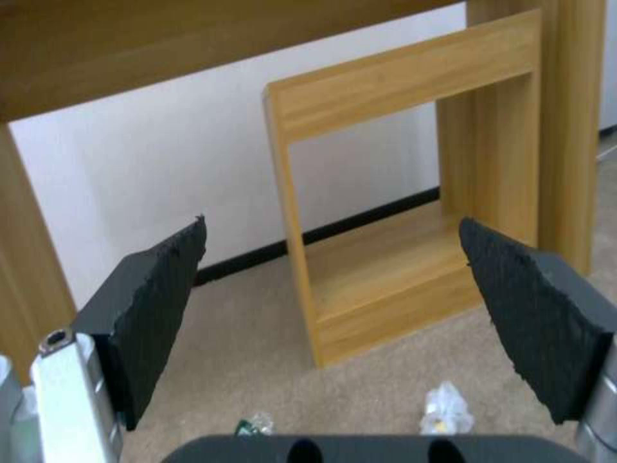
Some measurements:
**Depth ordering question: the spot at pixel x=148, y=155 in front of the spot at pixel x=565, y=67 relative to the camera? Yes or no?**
No.

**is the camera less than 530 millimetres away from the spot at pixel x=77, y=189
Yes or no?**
No.

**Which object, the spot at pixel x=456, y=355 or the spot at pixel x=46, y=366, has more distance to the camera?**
spot at pixel x=456, y=355

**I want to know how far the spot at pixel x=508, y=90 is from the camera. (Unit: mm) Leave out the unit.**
710

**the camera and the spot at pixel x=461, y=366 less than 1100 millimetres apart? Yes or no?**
Yes.

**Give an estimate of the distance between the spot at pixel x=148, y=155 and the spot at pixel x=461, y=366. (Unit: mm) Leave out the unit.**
1095

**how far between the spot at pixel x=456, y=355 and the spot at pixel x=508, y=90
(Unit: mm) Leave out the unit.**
463

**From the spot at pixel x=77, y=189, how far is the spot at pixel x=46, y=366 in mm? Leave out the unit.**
1296

